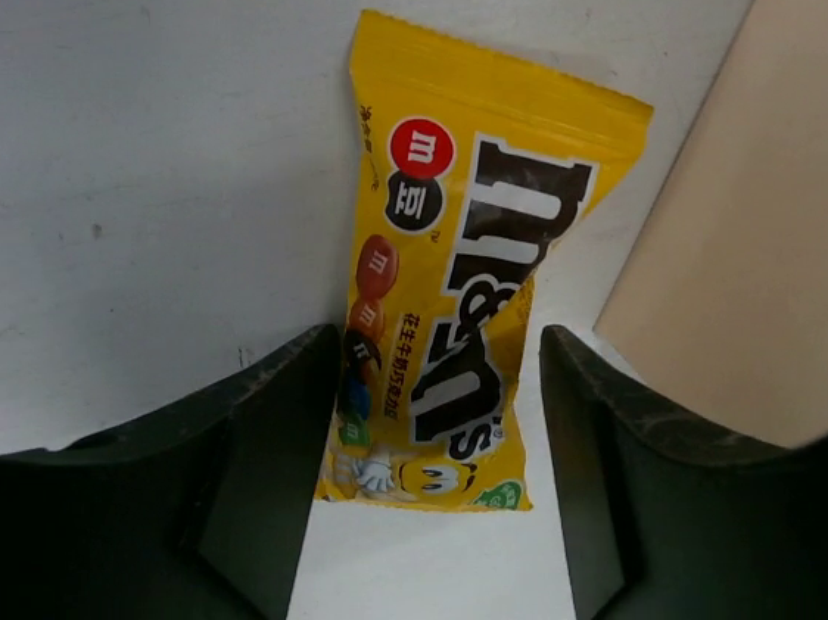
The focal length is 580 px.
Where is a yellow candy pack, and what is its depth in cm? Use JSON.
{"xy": [453, 296], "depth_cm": 12.8}
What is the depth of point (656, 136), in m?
0.152
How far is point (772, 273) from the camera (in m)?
0.130
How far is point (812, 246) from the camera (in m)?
0.122
